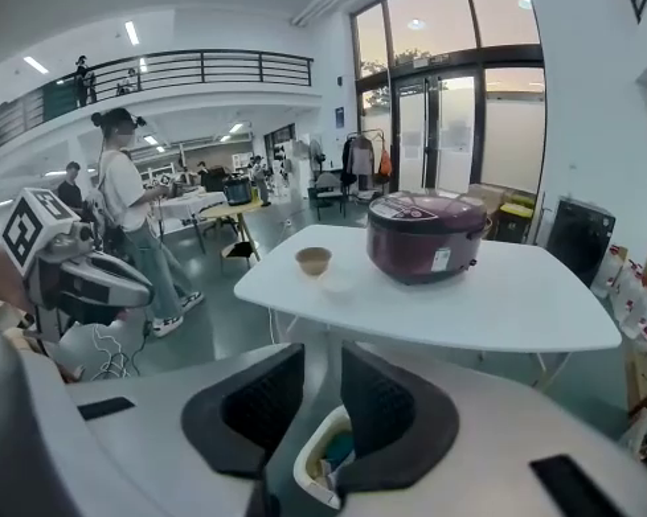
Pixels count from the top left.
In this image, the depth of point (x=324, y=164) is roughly 443 centimetres.
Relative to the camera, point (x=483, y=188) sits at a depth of 221 centimetres.
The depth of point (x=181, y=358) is 112 centimetres.
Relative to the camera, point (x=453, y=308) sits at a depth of 45 centimetres.
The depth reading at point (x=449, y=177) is 290 centimetres.
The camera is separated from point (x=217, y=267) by 219 centimetres.
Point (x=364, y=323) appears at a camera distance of 44 centimetres.
